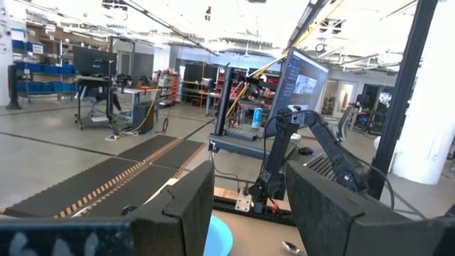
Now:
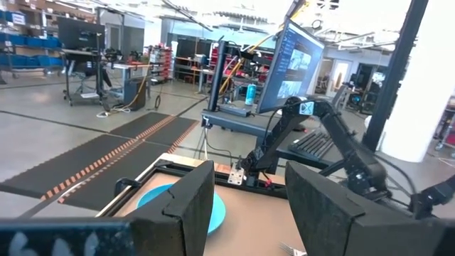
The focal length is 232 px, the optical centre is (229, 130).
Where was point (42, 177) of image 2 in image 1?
[49, 201]
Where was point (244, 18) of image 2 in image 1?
[250, 43]
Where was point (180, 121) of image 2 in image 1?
[187, 144]
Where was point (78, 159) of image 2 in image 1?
[85, 182]
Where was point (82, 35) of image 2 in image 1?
[95, 63]
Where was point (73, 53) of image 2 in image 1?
[86, 79]
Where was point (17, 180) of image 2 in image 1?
[25, 205]
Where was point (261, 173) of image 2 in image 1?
[268, 198]
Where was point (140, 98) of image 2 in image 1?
[148, 121]
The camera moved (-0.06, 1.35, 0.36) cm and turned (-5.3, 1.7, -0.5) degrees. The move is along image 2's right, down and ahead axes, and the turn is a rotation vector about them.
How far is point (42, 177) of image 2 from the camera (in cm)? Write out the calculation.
Same point in image 1: (49, 201)
Lens distortion: small
Without the rotation = (49, 201) rotated by (5.3, -1.7, 0.5) degrees = (42, 178)
Disparity in y = 178 - 177 = 1 px, too small to triangulate
Estimated depth ≈ 233.9 cm
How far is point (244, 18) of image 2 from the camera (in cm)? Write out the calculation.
Same point in image 1: (250, 43)
Lens distortion: small
Without the rotation = (250, 43) rotated by (5.3, -1.7, 0.5) degrees = (245, 18)
Disparity in x = 245 - 244 = 1 px, too small to triangulate
Estimated depth ≈ 627.7 cm
